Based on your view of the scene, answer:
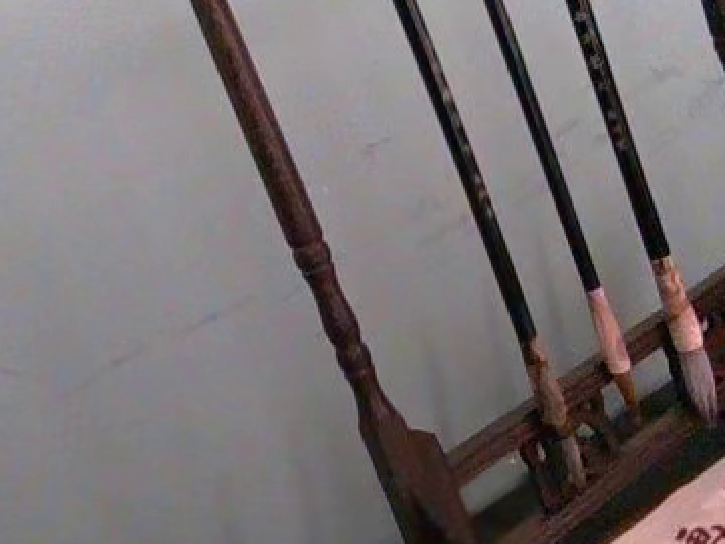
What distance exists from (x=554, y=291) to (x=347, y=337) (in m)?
0.27

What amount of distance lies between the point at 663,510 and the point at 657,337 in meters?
0.07

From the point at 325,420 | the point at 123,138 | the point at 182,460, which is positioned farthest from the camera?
the point at 325,420

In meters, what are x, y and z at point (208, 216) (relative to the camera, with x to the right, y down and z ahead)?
(-0.075, -0.027, 0.380)

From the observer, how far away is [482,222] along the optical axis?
291 mm

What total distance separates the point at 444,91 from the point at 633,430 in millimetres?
155

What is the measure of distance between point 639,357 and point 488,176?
6.07 inches

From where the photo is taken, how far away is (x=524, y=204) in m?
0.46

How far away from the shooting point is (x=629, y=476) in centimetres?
29.9

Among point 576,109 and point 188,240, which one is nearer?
point 188,240

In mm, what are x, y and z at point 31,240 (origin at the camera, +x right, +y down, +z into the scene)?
(-149, -14, 346)

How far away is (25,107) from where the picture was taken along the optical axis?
0.34 m

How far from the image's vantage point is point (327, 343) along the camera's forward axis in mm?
418

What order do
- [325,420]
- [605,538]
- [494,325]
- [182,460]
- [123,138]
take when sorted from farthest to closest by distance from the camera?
1. [494,325]
2. [325,420]
3. [182,460]
4. [123,138]
5. [605,538]

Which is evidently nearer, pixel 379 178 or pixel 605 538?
pixel 605 538

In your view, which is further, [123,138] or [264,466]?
[264,466]

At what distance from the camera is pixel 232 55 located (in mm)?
217

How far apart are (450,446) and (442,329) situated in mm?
70

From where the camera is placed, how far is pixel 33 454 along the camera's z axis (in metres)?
0.36

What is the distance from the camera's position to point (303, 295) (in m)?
0.41

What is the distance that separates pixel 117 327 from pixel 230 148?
101 millimetres

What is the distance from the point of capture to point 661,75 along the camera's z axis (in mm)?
493

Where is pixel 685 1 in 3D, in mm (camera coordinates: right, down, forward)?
(190, -160, 494)
